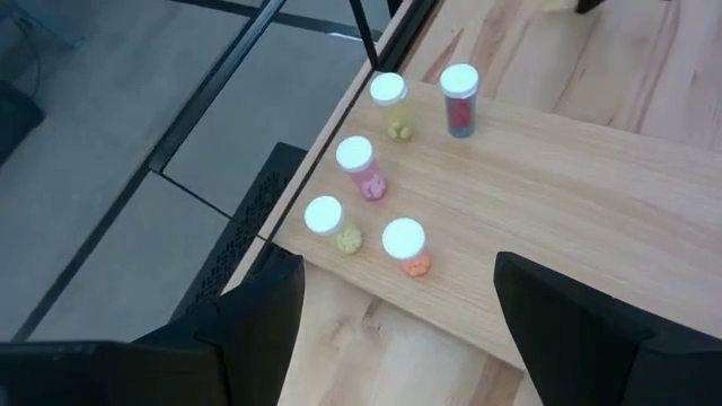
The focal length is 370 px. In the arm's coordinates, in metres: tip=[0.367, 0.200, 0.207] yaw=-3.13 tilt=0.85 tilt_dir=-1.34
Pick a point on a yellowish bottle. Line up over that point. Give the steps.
Yellowish bottle: at (389, 90)
Where the gripper would land: (442, 347)
Offset right in the picture ≈ -0.014 m
Offset up in the picture ≈ 0.169 m
Picture right, in the arm's axes = (cos(yaw), sin(yaw)) = (cos(-3.13), sin(-3.13)) = (-1.000, -0.012)
Picture up, in the arm's axes = (-sin(yaw), cos(yaw)) = (0.012, -1.000)
Move = offset right * picture right + offset up * picture up = -0.014 * (-1.000, -0.012) + 0.169 * (0.012, -1.000) = (0.016, -0.169) m
Target = tip + move = (0.367, 0.200) + (0.016, -0.169) = (0.383, 0.031) m
Distance to move = sqrt(0.016^2 + (-0.169)^2) = 0.170 m
Lined up before moving (within 0.02 m)? 0.170 >= 0.02, so no
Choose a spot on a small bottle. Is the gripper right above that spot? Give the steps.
Small bottle: at (354, 158)
Where the gripper would land: (442, 347)
Offset right in the picture ≈ -0.042 m
Offset up in the picture ≈ 0.114 m
Picture right, in the arm's axes = (cos(yaw), sin(yaw)) = (cos(-3.13), sin(-3.13)) = (-1.000, -0.012)
Picture up, in the arm's axes = (-sin(yaw), cos(yaw)) = (0.012, -1.000)
Move = offset right * picture right + offset up * picture up = -0.042 * (-1.000, -0.012) + 0.114 * (0.012, -1.000) = (0.043, -0.113) m
Target = tip + move = (0.367, 0.200) + (0.043, -0.113) = (0.410, 0.087) m
Distance to move = sqrt(0.043^2 + (-0.113)^2) = 0.121 m
Lined up (within 0.02 m)? 0.121 >= 0.02, so no
